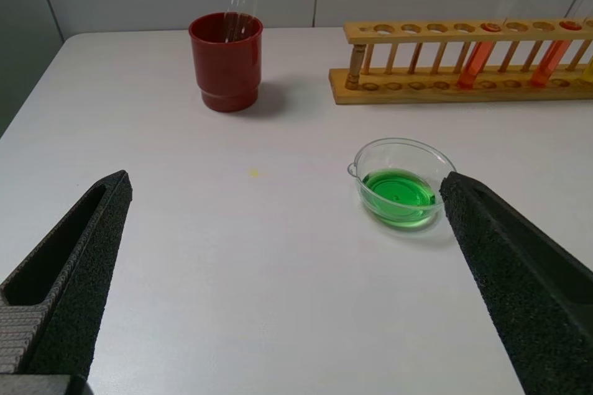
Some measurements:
estimated width of the red cup (mm) = 73
physical length of the red cup (mm) = 115
